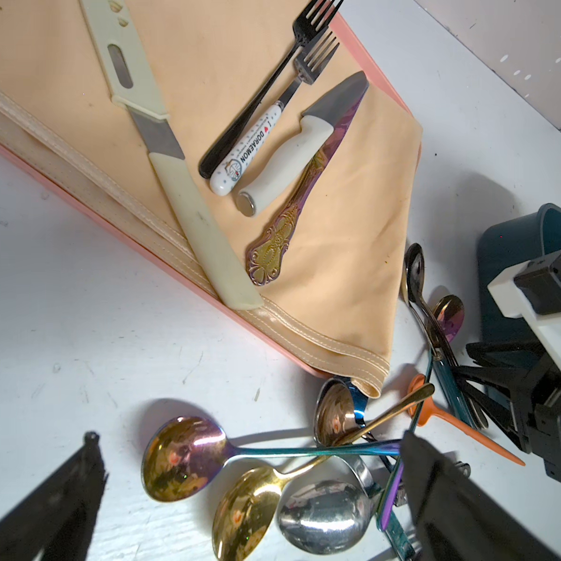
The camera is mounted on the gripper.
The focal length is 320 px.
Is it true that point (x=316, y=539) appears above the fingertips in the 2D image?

no

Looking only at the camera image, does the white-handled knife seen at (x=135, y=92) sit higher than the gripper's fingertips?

yes

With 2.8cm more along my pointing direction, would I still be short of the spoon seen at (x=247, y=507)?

yes

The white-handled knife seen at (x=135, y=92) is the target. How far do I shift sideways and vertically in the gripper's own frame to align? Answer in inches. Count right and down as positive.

-2.7, -3.7

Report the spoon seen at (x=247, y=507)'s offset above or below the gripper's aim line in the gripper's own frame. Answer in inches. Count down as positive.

4.1

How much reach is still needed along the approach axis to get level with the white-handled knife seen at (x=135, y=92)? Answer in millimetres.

144

